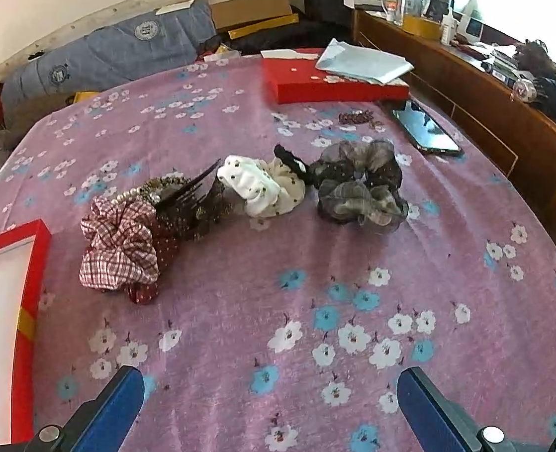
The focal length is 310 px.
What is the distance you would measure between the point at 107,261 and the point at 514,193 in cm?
46.8

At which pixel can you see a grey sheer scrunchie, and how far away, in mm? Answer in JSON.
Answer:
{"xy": [359, 188], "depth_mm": 251}

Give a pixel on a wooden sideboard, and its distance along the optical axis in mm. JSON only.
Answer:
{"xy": [501, 91], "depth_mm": 431}

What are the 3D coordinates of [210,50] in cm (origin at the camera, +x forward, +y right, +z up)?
(124.5, -30.2, 84.0)

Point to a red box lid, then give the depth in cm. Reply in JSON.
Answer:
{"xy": [326, 86], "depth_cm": 46.2}

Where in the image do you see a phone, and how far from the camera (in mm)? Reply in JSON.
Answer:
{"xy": [426, 134], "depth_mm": 406}

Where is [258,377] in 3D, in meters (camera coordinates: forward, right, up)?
(0.195, -0.013, -0.105)

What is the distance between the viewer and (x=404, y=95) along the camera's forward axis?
18.84 inches

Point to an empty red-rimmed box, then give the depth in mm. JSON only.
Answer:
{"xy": [31, 295], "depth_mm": 227}

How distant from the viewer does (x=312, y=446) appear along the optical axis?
160mm

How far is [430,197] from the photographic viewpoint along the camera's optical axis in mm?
320

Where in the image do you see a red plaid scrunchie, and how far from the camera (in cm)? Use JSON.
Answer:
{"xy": [120, 245], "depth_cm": 21.4}

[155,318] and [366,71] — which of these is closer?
[155,318]

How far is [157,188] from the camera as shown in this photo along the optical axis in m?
0.32

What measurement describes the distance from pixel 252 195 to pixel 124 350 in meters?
0.17

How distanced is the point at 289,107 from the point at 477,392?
448mm

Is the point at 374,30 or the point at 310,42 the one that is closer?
the point at 374,30

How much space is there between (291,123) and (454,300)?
318mm

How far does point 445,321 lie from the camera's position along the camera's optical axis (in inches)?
8.60

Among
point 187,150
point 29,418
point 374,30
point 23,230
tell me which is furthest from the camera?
point 374,30

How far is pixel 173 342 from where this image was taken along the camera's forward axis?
0.21m

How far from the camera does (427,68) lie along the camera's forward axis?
2.107 ft

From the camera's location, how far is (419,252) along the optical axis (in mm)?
267
